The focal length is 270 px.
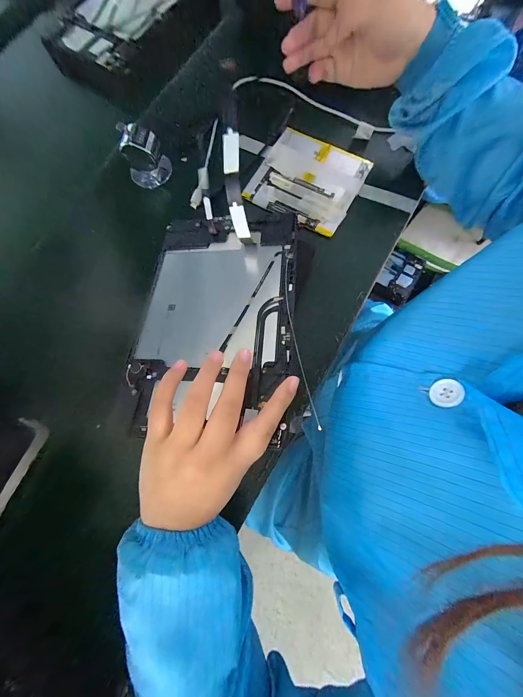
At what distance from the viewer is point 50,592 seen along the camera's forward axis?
0.892 feet

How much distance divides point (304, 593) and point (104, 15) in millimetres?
1445

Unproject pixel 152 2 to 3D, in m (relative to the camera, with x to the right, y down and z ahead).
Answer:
(-0.171, -0.543, 0.422)

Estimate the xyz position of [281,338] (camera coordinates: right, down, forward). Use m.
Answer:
(0.017, -0.008, 0.230)

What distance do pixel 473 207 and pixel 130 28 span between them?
0.579 meters

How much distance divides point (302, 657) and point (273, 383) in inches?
40.46

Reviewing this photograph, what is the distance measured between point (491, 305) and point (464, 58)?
24.2 centimetres

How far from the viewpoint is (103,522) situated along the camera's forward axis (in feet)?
1.198

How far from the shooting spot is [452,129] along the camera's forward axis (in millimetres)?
274

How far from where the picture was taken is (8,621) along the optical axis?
0.237 m

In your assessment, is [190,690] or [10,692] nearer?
[190,690]

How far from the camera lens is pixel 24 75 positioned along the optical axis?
434 mm

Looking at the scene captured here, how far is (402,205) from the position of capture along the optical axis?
336 millimetres

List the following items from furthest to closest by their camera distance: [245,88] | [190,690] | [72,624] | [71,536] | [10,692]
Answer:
[245,88] > [71,536] > [72,624] > [10,692] > [190,690]

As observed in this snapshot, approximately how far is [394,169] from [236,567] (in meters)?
0.478

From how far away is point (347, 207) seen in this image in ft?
1.096

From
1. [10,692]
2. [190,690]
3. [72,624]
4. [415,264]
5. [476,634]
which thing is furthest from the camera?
[415,264]

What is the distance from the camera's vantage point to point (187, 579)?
17.2 cm

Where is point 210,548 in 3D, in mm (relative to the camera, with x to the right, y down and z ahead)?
(-36, 142, 191)

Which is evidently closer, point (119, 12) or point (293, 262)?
point (293, 262)

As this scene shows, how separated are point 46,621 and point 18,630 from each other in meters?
0.022

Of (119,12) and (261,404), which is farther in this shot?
(119,12)

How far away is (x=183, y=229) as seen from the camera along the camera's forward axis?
12.08 inches
